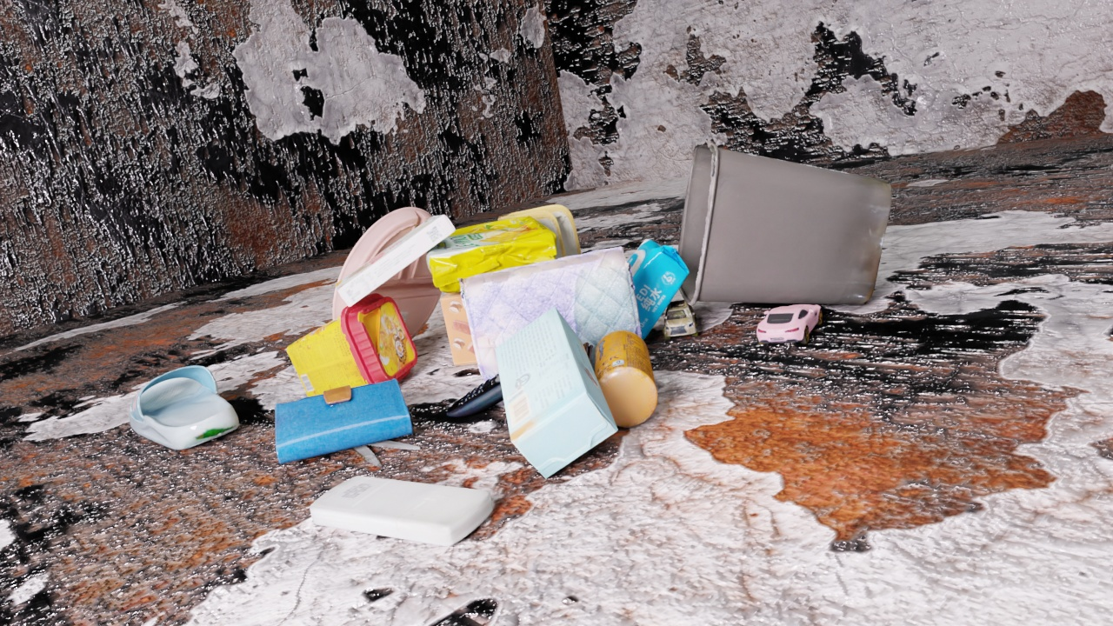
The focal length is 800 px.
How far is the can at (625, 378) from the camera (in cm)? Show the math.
Endpoints: (614, 331), (636, 425)
Actual span ≈ 9.5 cm
Span in the image = √((636 - 614)² + (425 - 331)²) = 97 px
Depth = focal length · actual span / span in the image = 800 · 9.5 / 97 = 78.4 cm
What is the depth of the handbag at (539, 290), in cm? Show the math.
Endpoints: (469, 329), (634, 291)
Actual span ≈ 19.4 cm
Span in the image = √((634 - 469)² + (329 - 291)²) = 169 px
Depth = focal length · actual span / span in the image = 800 · 19.4 / 169 = 91.8 cm
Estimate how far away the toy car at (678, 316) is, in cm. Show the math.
Endpoints: (680, 301), (680, 336)
Actual span ≈ 4.5 cm
Span in the image = 336 - 301 = 35 px
Depth = focal length · actual span / span in the image = 800 · 4.5 / 35 = 102.9 cm
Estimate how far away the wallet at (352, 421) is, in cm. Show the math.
Endpoints: (275, 434), (406, 406)
Actual span ≈ 13.8 cm
Span in the image = √((406 - 275)² + (434 - 406)²) = 134 px
Depth = focal length · actual span / span in the image = 800 · 13.8 / 134 = 82.4 cm
